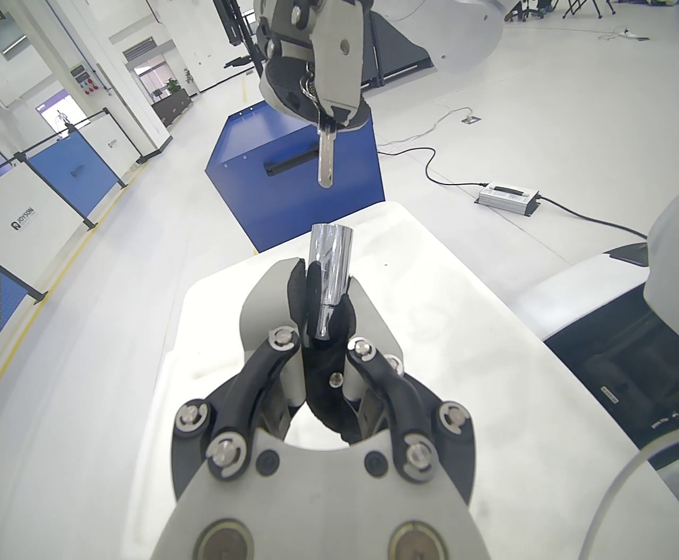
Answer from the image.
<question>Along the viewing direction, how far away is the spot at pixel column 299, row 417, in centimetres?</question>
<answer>36.2</answer>
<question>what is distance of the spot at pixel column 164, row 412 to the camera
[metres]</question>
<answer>0.396</answer>
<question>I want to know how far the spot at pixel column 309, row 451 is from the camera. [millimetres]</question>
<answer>60</answer>
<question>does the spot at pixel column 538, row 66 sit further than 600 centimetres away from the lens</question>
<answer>No</answer>
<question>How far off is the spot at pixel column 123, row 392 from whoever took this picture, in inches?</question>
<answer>50.9</answer>
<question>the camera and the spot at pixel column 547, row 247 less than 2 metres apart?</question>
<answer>Yes</answer>
